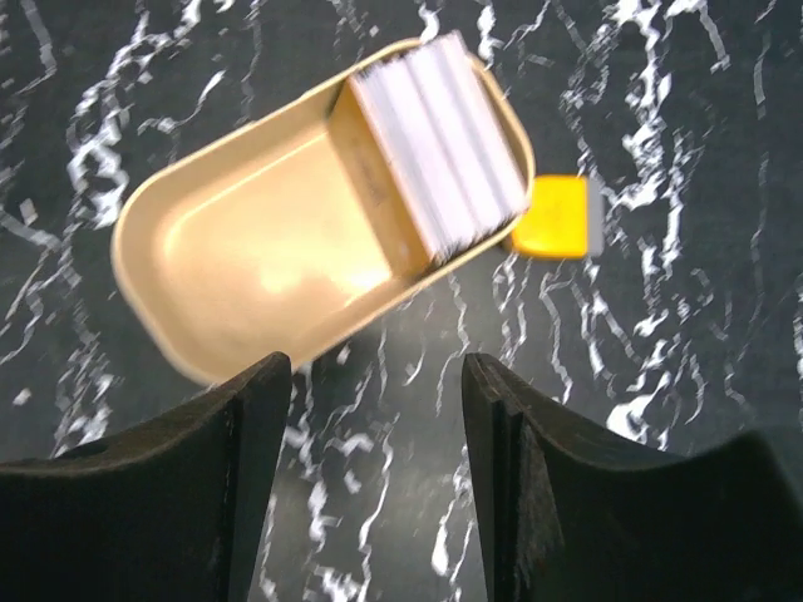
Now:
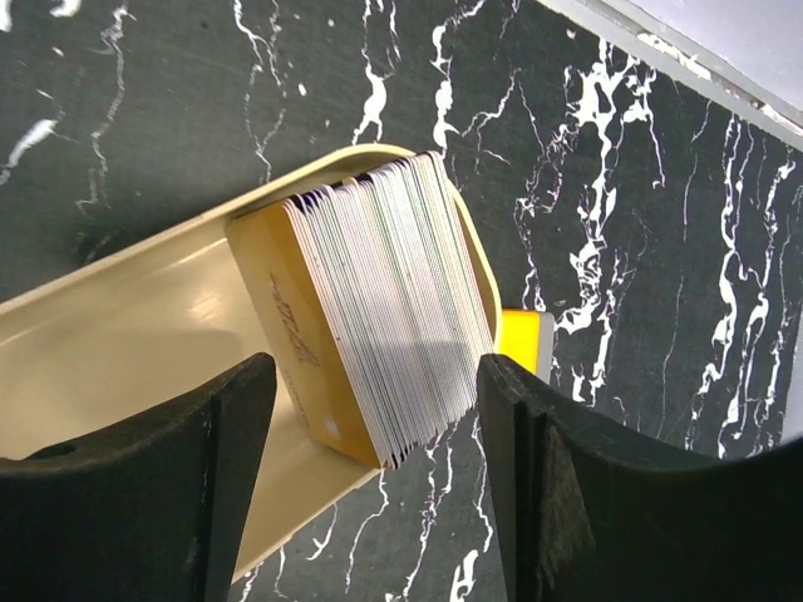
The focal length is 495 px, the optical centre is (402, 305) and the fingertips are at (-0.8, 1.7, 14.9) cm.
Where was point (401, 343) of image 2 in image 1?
[440, 165]
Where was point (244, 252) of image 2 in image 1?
[337, 137]
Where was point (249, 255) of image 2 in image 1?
[339, 136]
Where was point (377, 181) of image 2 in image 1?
[413, 55]
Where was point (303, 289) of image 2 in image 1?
[368, 135]
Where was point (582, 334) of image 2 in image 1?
[646, 209]
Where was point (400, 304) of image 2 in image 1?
[437, 137]
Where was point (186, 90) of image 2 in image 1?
[298, 43]
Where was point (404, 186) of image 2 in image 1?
[433, 58]
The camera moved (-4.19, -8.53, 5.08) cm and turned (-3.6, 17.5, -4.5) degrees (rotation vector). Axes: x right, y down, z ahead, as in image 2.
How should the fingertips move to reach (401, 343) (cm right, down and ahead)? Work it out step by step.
In image 1: (440, 165)
Lens distortion: small
With the camera's turn undone = (440, 165) rotated by (3.6, -17.5, 4.5) degrees = (299, 125)
Parallax in y = 125 - 343 = -218 px
Pixels from centre = 125 - 305 = -180 px
Depth = (focal length * move down - pixels from centre * move ahead) / parallax = (495 * (-8.53) - (-180) * 5.08) / (-218) = (-4222.35 - (-914.4)) / (-218) = -3307.95 / (-218) = 15.2 cm
Right of the camera = (x - centre x) * depth / focal length = (401 - 402) * 15.2 / 495 = 0.0 cm
Down from the camera = (y - centre y) * depth / focal length = (343 - 305) * 15.2 / 495 = 1.2 cm
Offset = (right, down, depth) - fingertips = (0.0, 1.2, 15.2) - (-0.8, 1.7, 14.9) = (0.8, -0.5, 0.3) cm
Between the fingers? maybe
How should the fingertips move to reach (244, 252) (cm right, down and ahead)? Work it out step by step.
In image 1: (337, 137)
Lens distortion: small
With the camera's turn undone = (337, 137) rotated by (3.6, -17.5, 4.5) degrees = (185, 73)
Parallax in y = 73 - 252 = -179 px
Pixels from centre = 73 - 305 = -232 px
Depth = (focal length * move down - pixels from centre * move ahead) / parallax = (495 * (-8.53) - (-232) * 5.08) / (-179) = (-4222.35 - (-1178.56)) / (-179) = -3043.79 / (-179) = 17.0 cm
Right of the camera = (x - centre x) * depth / focal length = (244 - 402) * 17.0 / 495 = -5.4 cm
Down from the camera = (y - centre y) * depth / focal length = (252 - 305) * 17.0 / 495 = -1.8 cm
Offset = (right, down, depth) - fingertips = (-5.4, -1.8, 17.0) - (-0.8, 1.7, 14.9) = (-4.6, -3.5, 2.1) cm
Between the fingers? no
